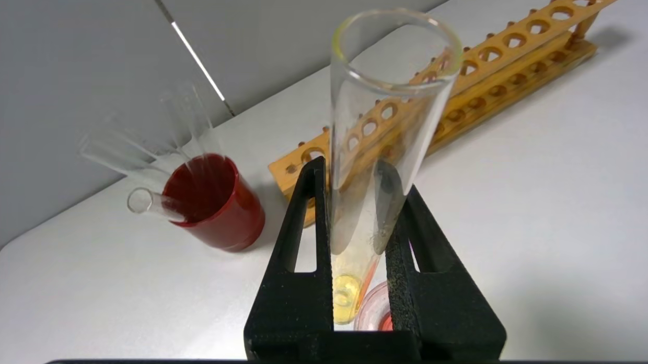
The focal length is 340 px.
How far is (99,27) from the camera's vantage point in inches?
13.58

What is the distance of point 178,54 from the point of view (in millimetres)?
402

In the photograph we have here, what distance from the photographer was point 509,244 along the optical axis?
324 mm

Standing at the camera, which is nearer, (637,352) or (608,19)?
(637,352)

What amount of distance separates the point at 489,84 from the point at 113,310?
1.677ft

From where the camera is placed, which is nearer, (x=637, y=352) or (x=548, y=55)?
(x=637, y=352)

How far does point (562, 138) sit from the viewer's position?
367 mm

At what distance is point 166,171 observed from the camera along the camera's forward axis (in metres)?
0.472

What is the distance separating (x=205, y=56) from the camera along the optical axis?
0.419 m

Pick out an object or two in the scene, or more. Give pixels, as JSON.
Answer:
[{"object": "yellow tube", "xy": [380, 136]}]

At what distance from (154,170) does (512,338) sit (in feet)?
1.535

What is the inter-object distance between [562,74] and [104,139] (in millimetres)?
581

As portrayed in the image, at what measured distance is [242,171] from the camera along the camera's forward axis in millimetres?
440

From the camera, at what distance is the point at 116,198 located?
0.467 m

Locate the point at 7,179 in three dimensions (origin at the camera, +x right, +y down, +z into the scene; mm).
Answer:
(-392, -3, 412)

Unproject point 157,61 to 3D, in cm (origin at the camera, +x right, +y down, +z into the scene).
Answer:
(-19.7, -14.3, 39.6)

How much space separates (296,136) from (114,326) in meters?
0.306

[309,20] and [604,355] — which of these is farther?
[309,20]
